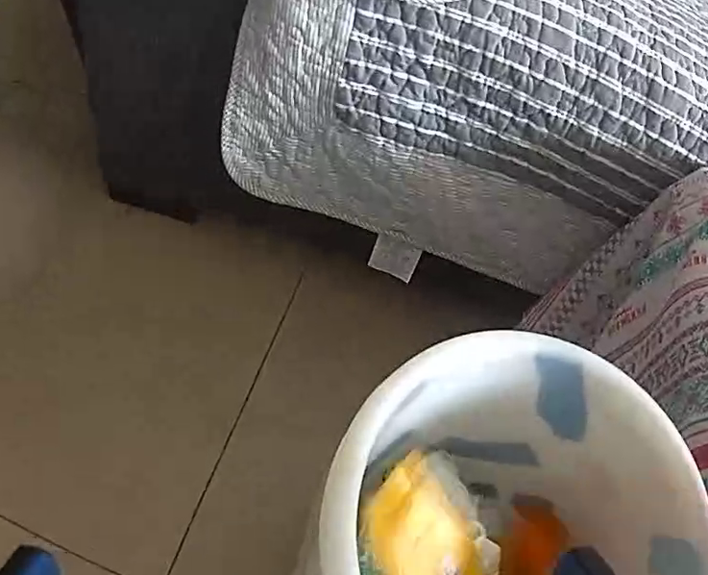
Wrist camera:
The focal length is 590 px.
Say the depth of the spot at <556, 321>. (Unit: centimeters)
50 cm

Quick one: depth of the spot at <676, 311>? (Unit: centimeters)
33 cm

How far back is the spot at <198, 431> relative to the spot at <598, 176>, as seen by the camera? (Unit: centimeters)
8 cm

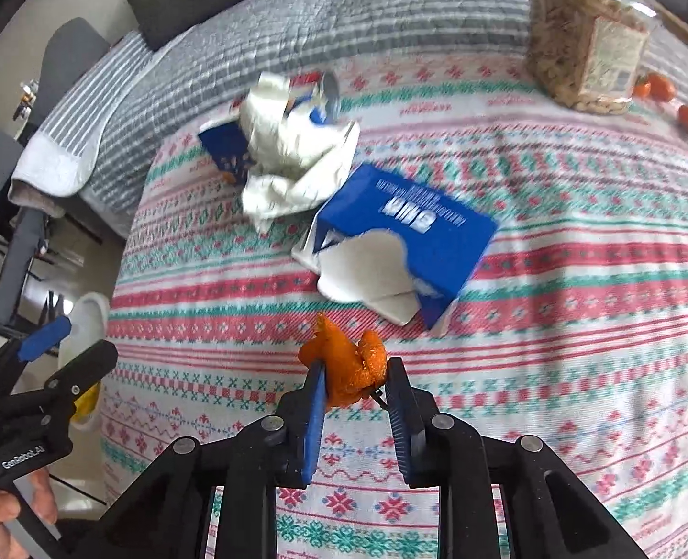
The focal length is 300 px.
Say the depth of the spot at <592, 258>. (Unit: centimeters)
12 cm

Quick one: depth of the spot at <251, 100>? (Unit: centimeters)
14 cm

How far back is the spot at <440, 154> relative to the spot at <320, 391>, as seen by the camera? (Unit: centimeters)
7 cm

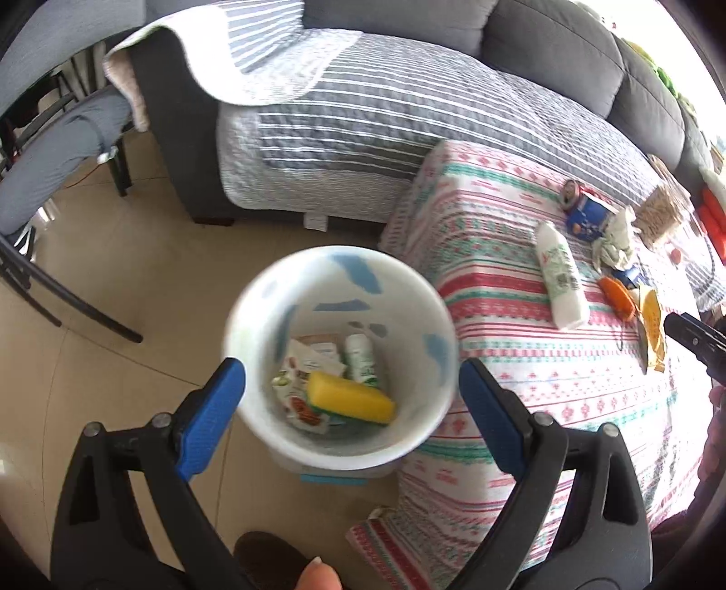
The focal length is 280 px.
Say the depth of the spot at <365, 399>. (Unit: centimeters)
26 cm

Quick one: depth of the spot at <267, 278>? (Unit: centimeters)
23 cm

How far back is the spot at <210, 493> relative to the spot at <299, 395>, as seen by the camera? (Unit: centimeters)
6 cm

